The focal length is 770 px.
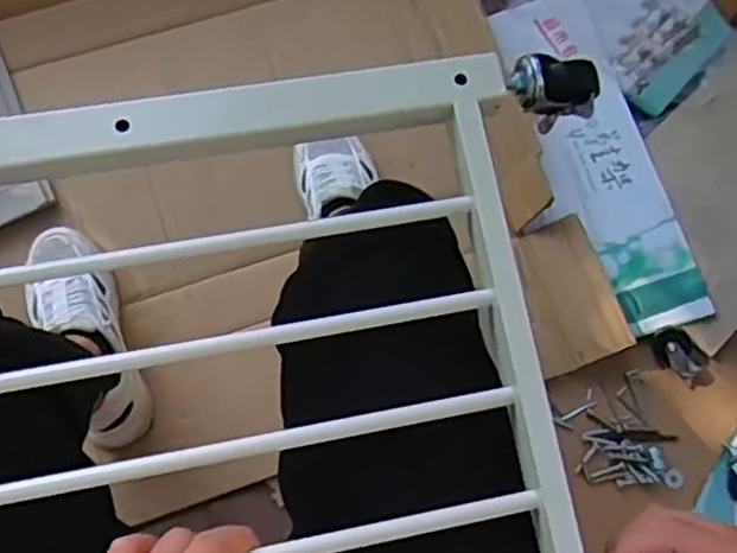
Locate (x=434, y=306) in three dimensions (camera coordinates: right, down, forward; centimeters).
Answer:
(3.7, 1.7, 42.8)

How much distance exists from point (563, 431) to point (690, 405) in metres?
0.165

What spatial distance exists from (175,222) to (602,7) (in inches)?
26.73

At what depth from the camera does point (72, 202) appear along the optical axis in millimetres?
1031

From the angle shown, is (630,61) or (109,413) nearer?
(109,413)

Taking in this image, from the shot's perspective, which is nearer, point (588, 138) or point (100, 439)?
point (100, 439)

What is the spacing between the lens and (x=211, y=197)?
1.021 m

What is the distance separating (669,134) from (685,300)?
0.757ft

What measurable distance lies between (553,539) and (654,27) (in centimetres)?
89.8

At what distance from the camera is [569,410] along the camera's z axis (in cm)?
96.2

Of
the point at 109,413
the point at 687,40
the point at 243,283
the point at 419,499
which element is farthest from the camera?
the point at 687,40

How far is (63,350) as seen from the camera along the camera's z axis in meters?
0.721

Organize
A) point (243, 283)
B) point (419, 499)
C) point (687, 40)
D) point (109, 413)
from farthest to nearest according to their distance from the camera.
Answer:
point (687, 40) > point (243, 283) > point (109, 413) > point (419, 499)

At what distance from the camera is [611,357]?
970 millimetres

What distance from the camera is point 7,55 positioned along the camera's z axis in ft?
3.685

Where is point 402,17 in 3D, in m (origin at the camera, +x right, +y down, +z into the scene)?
(0.050, -0.375, 1.115)

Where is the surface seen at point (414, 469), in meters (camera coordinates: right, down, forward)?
(0.030, 0.124, 0.494)

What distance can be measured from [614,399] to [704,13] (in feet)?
1.873

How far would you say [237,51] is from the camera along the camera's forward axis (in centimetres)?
117.9

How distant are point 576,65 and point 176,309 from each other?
2.196 ft

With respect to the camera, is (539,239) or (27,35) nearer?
(539,239)

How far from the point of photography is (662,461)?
3.017ft

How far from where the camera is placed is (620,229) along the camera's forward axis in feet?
3.311
